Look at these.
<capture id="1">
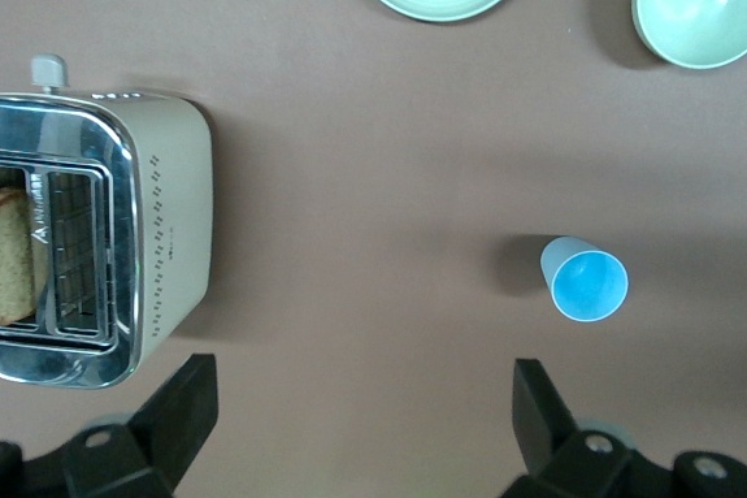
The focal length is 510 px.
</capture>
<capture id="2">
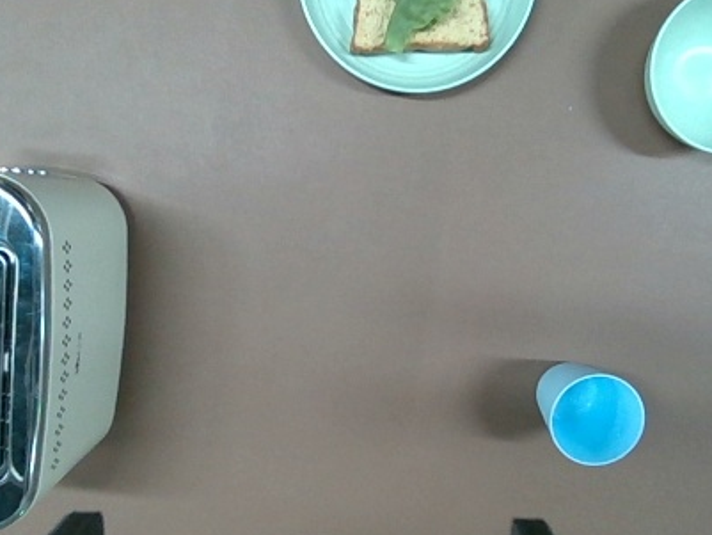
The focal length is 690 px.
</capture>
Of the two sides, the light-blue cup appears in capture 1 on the right.
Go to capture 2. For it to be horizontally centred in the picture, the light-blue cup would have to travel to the left.
